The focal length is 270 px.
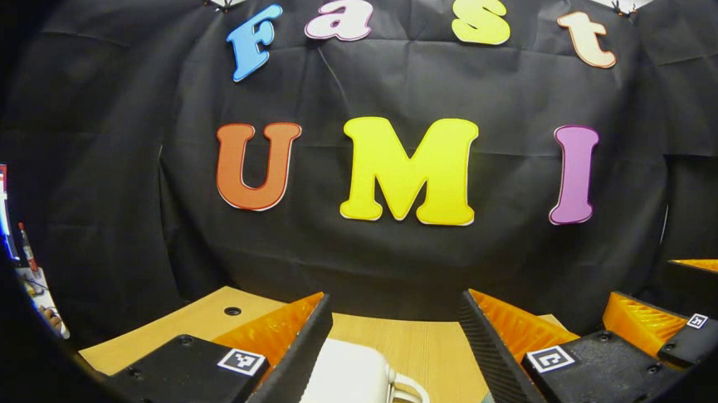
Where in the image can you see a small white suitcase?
[349, 395]

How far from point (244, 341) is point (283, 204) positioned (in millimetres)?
665

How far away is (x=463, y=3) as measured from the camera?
1.798 feet

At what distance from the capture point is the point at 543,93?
53.3 cm

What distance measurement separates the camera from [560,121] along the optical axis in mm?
528

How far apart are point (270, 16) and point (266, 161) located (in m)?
0.622

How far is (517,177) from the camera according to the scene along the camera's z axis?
578 millimetres

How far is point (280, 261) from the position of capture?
74.8 centimetres

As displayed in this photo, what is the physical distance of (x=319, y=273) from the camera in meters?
0.723

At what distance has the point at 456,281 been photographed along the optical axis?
63.9 centimetres

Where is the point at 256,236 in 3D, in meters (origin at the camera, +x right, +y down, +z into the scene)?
(-0.318, 0.125, 0.759)

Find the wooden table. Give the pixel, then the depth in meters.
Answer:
(428, 354), 0.514 meters

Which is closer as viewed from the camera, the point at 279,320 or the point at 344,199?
the point at 279,320

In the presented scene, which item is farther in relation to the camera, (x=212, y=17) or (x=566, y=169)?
(x=212, y=17)

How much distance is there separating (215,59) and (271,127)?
45.9 centimetres

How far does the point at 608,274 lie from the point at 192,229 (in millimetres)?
1379

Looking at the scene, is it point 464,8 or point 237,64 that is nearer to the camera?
point 464,8

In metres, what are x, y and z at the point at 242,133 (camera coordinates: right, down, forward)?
(-0.372, -0.232, 0.744)

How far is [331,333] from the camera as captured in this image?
0.610 metres
